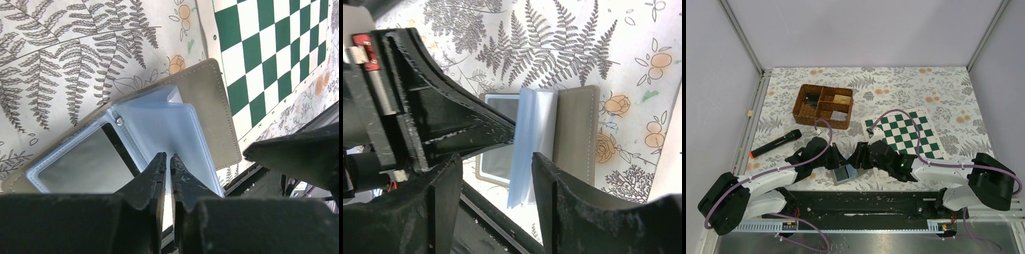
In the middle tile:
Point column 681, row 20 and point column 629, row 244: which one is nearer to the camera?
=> point column 629, row 244
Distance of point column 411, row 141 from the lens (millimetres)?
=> 155
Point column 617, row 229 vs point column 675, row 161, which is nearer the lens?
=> point column 617, row 229
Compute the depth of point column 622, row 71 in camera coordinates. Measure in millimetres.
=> 195
